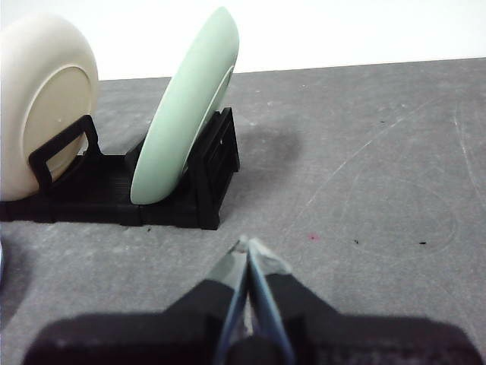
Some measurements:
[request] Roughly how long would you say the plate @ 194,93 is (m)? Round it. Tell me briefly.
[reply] I make the plate @ 194,93 about 0.18m.
